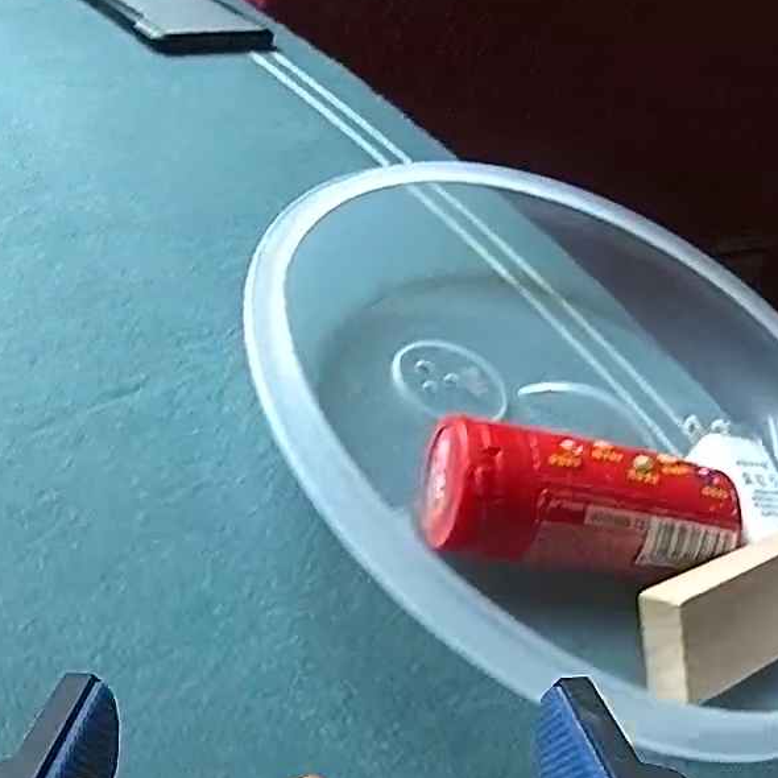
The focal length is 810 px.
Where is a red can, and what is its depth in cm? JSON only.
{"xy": [513, 493], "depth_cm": 18.8}
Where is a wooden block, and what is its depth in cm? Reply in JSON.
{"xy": [748, 607], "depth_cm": 18.8}
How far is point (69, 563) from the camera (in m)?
0.178
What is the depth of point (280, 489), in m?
0.208
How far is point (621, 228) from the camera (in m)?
0.303
